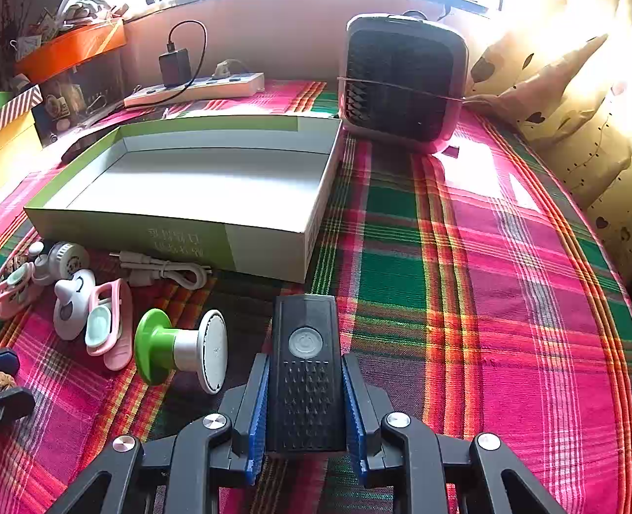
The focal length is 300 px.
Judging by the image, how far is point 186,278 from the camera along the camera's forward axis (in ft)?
0.508

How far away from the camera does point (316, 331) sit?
112 millimetres

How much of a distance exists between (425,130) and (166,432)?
0.941 feet

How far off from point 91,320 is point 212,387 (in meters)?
0.070

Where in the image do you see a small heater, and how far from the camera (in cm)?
[402,75], 22.2 cm

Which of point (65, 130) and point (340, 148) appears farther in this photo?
point (65, 130)

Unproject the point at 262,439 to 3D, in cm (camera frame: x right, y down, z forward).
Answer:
(-1.6, 5.6, 8.0)

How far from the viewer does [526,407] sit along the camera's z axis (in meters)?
0.108

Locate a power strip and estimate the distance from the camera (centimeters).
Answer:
(195, 89), 40.6 centimeters

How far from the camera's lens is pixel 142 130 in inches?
10.26

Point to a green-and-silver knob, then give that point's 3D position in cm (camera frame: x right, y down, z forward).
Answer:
(176, 348), at (-5.3, 3.4, 10.2)

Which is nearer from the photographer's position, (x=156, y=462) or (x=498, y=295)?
(x=156, y=462)

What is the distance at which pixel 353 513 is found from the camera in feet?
0.267

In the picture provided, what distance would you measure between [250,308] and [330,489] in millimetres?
92

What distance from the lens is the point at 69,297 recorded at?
120 mm

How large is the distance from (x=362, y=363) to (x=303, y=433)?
0.047 meters

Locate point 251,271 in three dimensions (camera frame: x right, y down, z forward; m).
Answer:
(-0.034, 0.007, 0.157)

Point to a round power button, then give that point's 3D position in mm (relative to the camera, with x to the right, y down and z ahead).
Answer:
(306, 345), at (-3, 33, 108)

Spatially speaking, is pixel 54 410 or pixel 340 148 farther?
pixel 340 148

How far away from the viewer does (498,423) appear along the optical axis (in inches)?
4.10

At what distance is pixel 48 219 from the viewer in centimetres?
16.3
